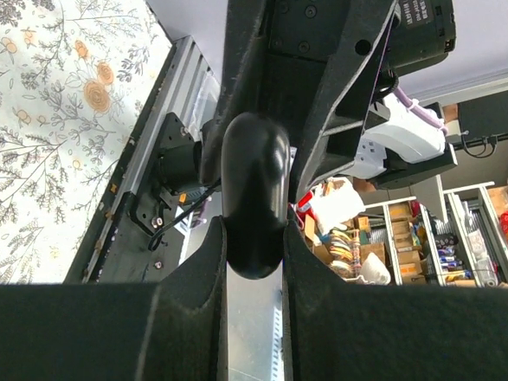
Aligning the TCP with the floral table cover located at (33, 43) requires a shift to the left.
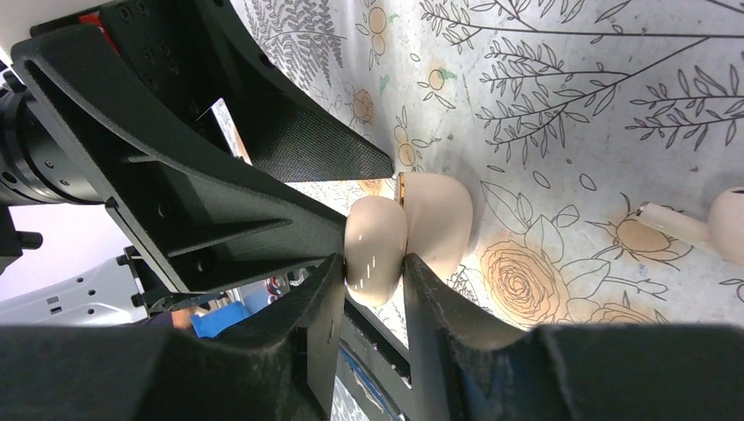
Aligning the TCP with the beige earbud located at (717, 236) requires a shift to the right.
